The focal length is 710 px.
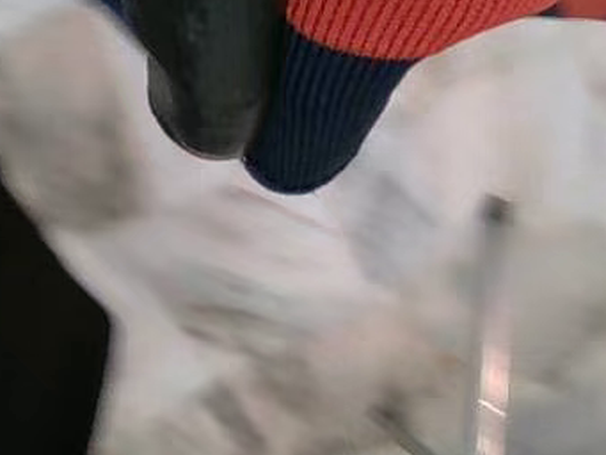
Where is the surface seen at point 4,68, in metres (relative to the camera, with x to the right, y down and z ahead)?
(-0.378, -0.202, 0.859)

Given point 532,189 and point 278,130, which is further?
point 532,189

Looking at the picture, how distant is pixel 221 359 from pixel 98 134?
1.410 ft

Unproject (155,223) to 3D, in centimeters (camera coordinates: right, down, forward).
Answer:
(-20.8, -0.7, 98.3)

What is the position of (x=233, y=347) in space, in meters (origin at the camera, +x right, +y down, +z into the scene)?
(-0.111, 0.189, 1.121)

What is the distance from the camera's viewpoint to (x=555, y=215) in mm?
985

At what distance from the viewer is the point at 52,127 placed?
901 millimetres

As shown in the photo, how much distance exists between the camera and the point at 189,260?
102.0cm

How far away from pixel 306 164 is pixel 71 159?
2.949ft

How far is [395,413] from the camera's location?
120.6 centimetres

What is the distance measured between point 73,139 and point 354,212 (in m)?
0.39

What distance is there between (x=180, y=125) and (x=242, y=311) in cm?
100.8

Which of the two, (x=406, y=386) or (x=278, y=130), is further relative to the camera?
(x=406, y=386)

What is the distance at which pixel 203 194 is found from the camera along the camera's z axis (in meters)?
0.95

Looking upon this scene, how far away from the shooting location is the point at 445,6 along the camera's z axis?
6.3cm

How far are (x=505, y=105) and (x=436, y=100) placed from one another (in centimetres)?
8.5

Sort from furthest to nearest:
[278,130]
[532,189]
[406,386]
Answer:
[406,386]
[532,189]
[278,130]

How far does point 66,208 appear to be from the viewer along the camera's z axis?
0.97 metres

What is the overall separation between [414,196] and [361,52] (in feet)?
2.97

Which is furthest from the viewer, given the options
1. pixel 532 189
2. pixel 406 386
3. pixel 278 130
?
pixel 406 386

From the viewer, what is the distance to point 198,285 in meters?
1.05

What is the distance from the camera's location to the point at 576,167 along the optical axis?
0.95 m
